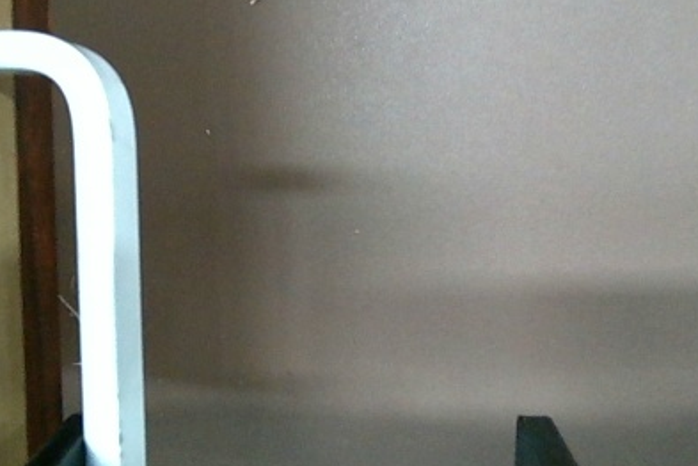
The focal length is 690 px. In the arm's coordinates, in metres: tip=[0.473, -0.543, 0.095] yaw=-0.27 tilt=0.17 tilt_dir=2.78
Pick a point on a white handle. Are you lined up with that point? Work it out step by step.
White handle: at (91, 84)
Spot straight below the gripper: (378, 311)
Gap right in the picture ~ -0.032 m
Gap up in the picture ~ 0.081 m
Picture right, in the arm's axes = (cos(yaw), sin(yaw)) = (cos(-0.27), sin(-0.27)) = (0.964, -0.267)
Picture up, in the arm's axes = (-sin(yaw), cos(yaw)) = (0.267, 0.964)
Move = gap right * picture right + gap up * picture up = -0.032 * (0.964, -0.267) + 0.081 * (0.267, 0.964) = (-0.009, 0.087) m
Target = tip + move = (0.473, -0.543) + (-0.009, 0.087) = (0.464, -0.456) m
Length of the move = sqrt((-0.009)**2 + 0.087**2) = 0.087 m
Lined up (within 0.02 m)? 0.087 >= 0.02, so no
